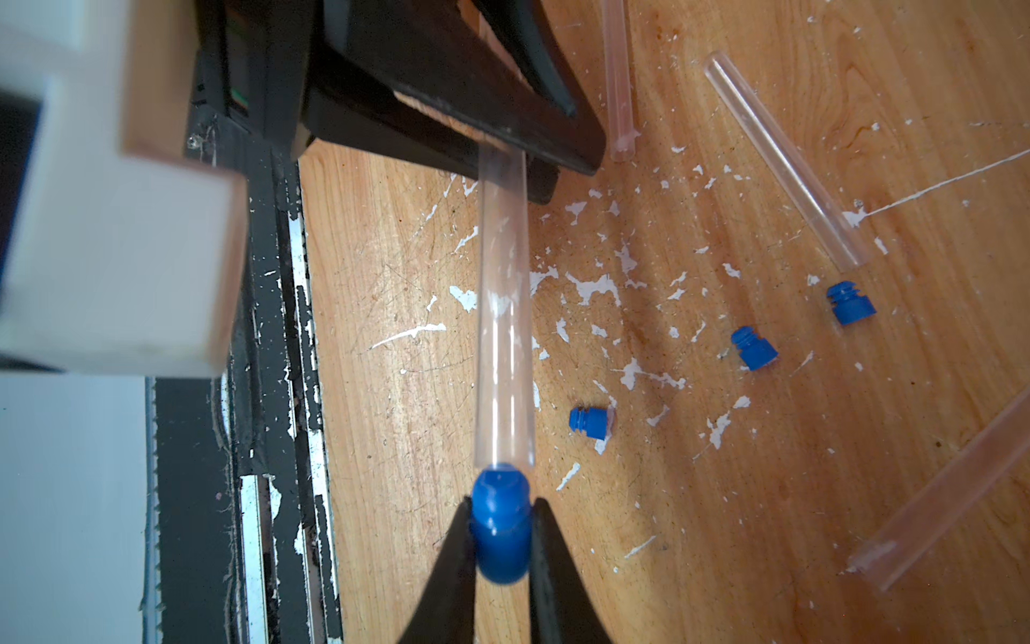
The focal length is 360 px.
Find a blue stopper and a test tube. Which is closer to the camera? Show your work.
Blue stopper: pixel (502, 508), depth ≈ 8.1 cm
Test tube: pixel (821, 211), depth ≈ 21.4 cm
Depths: 8.1 < 21.4
Closer to the camera: blue stopper
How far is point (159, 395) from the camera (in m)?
0.250
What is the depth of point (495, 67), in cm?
8.4
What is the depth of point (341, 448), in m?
0.230
